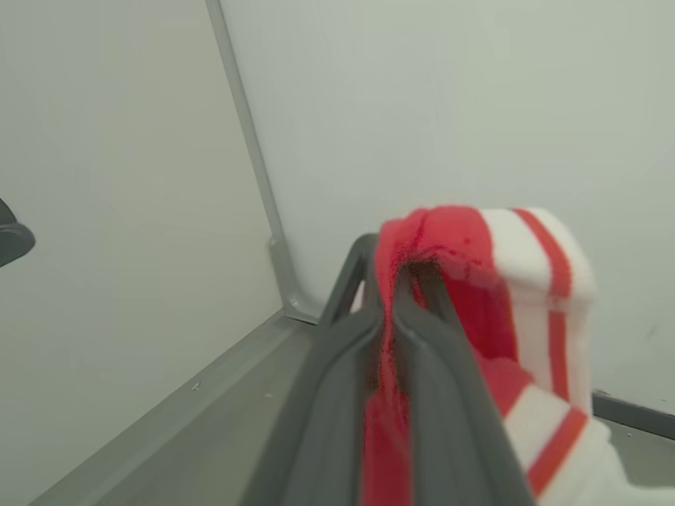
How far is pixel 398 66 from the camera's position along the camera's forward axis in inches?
33.49

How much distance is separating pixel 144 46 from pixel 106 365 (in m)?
0.558

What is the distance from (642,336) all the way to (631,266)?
0.109 meters

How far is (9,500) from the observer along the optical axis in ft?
2.688

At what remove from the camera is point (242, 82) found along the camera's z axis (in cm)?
107.8

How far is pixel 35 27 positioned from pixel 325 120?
0.480 m

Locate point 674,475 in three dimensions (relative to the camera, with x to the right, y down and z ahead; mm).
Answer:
(488, 322, 694)

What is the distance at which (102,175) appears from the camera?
0.876 meters

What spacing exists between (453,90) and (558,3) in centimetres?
19.2

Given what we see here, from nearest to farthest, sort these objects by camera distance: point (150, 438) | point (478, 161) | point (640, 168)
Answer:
point (640, 168)
point (478, 161)
point (150, 438)

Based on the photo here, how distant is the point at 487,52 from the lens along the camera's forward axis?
0.736 meters

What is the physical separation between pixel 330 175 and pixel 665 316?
64.0cm

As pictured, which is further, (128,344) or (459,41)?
(128,344)

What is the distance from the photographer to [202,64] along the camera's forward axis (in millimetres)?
996

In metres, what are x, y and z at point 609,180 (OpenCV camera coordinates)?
(0.371, -0.099, 0.679)

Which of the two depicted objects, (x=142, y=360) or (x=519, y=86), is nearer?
(x=519, y=86)

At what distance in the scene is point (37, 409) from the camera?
2.753ft

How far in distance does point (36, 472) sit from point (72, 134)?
1.825 feet

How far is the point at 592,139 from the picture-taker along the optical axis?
67.7cm

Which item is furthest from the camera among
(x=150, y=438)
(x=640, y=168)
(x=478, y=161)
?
(x=150, y=438)

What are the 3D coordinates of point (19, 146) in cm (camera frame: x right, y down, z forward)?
(-46.7, -15.6, 77.6)

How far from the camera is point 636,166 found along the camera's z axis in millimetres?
649

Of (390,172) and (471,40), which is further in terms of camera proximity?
(390,172)
